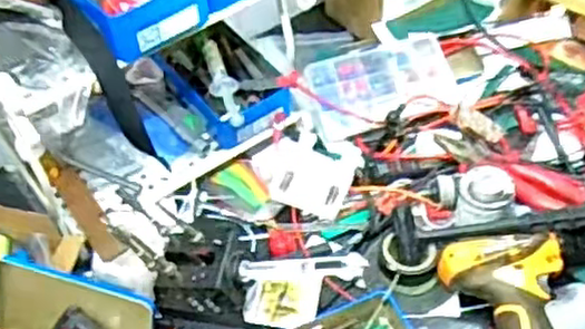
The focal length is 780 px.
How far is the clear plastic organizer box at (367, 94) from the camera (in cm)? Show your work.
Edge pixels: (302, 108), (448, 61)
Actual size ≈ 18.5 cm
Size in pixels = √((448 − 302)² + (108 − 61)²) = 153 px
Depth = focal length × actual size ÷ size in pixels = 780 × 18.5 ÷ 153 = 94.3 cm
